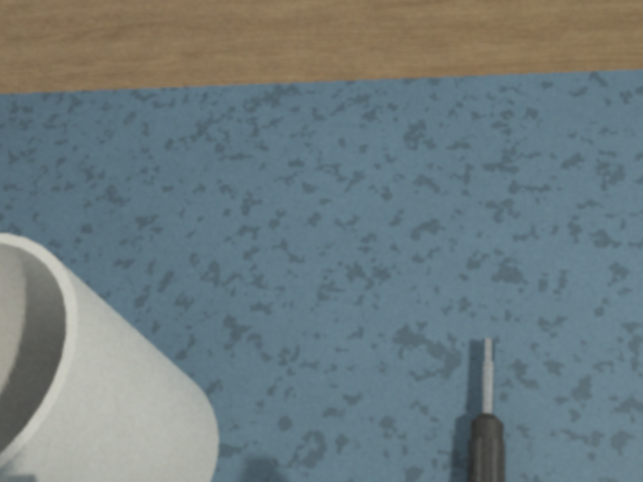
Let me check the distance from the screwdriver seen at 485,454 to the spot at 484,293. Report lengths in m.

0.070m.

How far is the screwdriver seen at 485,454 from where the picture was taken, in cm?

21.4cm.

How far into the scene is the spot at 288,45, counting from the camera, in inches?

67.0in.

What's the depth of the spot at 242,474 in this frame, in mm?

236mm.

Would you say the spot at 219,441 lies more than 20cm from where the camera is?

Yes.

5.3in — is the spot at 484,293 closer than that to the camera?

No.

